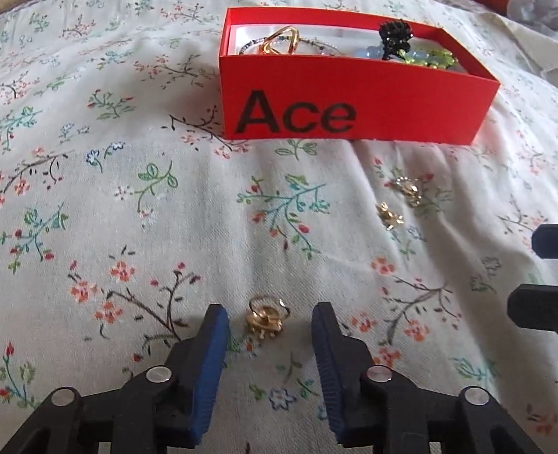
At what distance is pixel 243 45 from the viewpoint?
195mm

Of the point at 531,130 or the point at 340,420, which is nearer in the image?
the point at 340,420

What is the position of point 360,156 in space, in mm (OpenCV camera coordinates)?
(50, -43, 192)

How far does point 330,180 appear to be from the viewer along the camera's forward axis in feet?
0.576

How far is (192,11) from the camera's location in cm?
35.9

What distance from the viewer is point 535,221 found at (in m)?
0.164

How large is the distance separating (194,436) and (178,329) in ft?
0.189

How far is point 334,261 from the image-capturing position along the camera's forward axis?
14.4 centimetres

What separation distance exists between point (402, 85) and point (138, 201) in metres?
0.160

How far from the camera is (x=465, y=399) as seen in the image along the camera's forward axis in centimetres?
6.5

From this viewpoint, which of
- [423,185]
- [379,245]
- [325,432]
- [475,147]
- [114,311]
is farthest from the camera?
[475,147]

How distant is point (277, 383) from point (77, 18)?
51.8 centimetres

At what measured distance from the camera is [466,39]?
41.5cm

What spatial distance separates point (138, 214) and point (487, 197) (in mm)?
199

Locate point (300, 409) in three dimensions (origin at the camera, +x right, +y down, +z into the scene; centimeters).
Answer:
(0.8, 6.4, 10.1)

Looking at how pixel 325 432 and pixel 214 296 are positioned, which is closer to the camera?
pixel 325 432

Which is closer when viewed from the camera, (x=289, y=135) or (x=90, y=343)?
(x=90, y=343)

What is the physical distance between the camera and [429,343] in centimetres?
12.0

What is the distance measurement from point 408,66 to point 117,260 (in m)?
0.180

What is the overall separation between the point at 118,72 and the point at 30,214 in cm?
15.4

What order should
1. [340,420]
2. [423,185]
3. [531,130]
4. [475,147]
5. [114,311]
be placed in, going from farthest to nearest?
1. [531,130]
2. [475,147]
3. [423,185]
4. [114,311]
5. [340,420]

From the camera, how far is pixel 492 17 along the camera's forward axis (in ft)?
1.414

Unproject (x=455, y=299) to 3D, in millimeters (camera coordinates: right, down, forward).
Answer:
(84, 35, 135)
